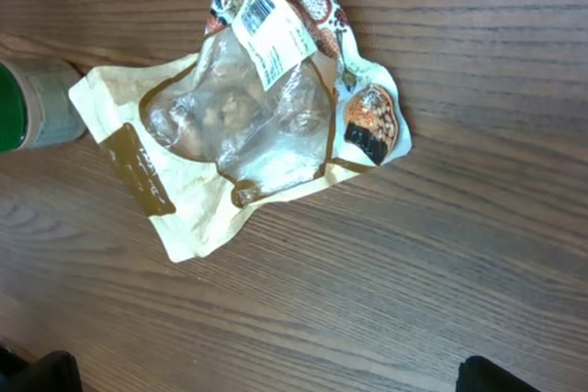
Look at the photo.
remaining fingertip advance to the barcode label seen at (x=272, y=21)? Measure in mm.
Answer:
That'd be 192 millimetres.
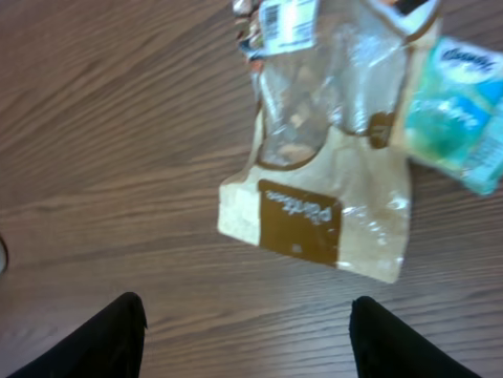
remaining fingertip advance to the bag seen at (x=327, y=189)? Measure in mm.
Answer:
That'd be 146 millimetres.
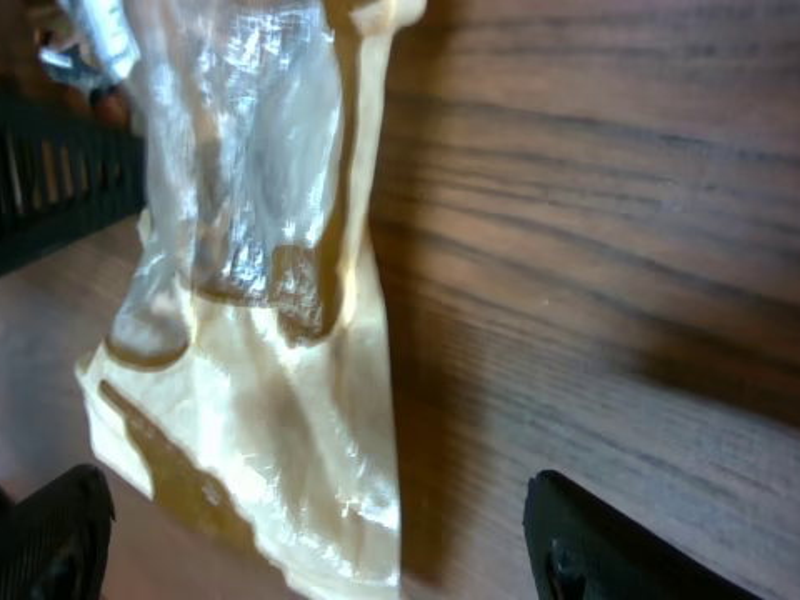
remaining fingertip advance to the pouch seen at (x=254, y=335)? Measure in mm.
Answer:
That'd be 44 millimetres.
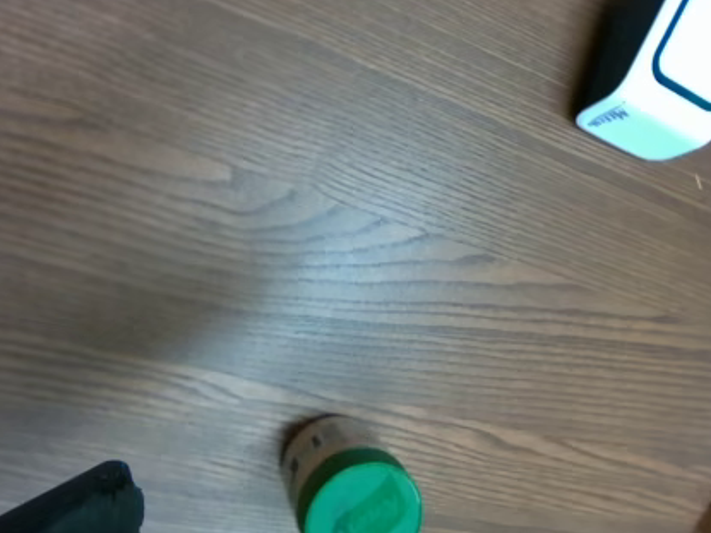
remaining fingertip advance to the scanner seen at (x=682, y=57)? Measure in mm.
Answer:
That'd be 316 millimetres.
